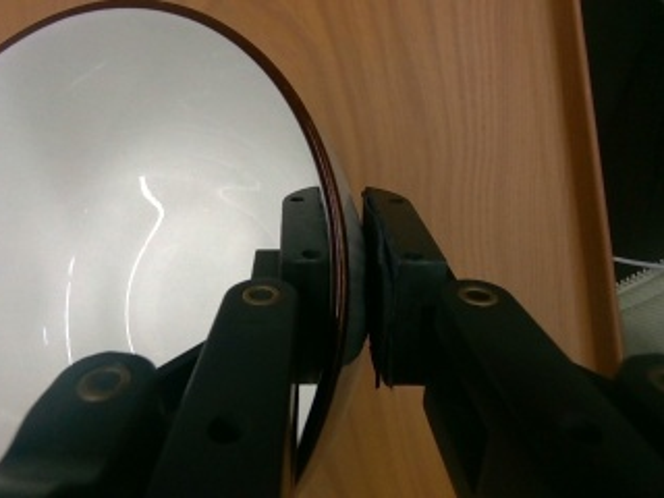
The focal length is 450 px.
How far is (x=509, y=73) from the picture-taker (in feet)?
0.617

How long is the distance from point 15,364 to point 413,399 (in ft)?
0.498

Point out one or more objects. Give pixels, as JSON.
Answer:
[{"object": "white dark-rimmed ceramic bowl", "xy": [79, 239]}]

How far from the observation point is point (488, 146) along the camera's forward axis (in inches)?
7.41

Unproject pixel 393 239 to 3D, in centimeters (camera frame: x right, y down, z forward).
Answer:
(1.2, -0.2, 9.1)

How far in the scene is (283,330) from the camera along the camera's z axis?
6.8 centimetres

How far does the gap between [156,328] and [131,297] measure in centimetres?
1.5

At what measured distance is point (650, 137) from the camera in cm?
20.2

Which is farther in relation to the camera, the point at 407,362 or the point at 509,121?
the point at 509,121

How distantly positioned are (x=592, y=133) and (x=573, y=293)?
0.206 ft

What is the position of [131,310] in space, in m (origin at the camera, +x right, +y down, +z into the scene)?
(-0.077, 0.023, 0.169)

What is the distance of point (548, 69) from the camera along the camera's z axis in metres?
0.187

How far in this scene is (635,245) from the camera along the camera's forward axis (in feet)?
0.670

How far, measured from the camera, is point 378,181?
191 mm

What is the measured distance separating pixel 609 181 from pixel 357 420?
15.1cm

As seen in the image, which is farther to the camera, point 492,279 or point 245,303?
point 492,279

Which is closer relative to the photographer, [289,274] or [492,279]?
[289,274]

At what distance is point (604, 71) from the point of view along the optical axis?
20.1 centimetres
